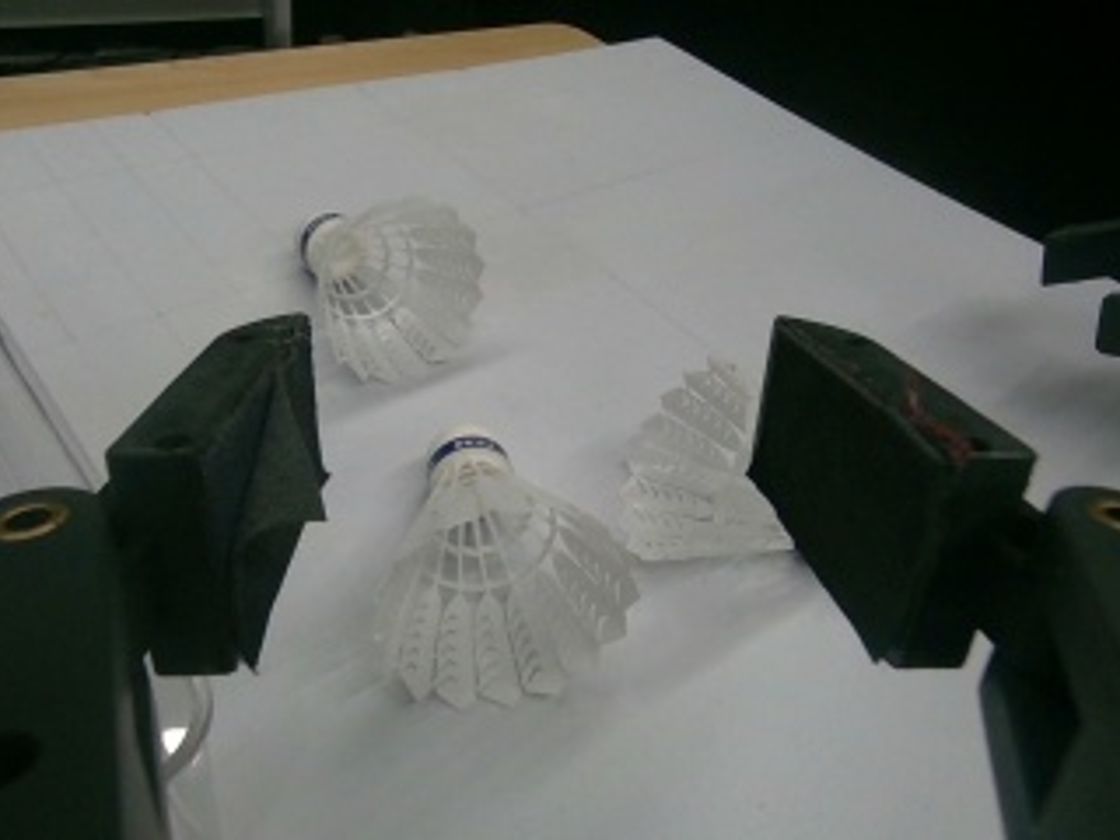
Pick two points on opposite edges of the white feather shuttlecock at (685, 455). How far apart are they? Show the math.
Physical size ≈ 5.3 cm
Endpoints: (670, 394), (711, 554)
Size in pixels = sqrt((711 - 670)^2 + (554 - 394)^2) = 165 px
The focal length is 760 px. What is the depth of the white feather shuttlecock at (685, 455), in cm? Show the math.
Distance = focal length * physical size / size in pixels = 760 * 5.3 / 165 = 24.4 cm
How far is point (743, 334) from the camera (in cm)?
33.2
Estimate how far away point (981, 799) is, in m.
0.197
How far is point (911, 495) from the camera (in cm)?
7.9
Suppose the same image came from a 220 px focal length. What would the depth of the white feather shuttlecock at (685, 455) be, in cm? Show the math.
Distance = focal length * physical size / size in pixels = 220 * 5.3 / 165 = 7.1 cm
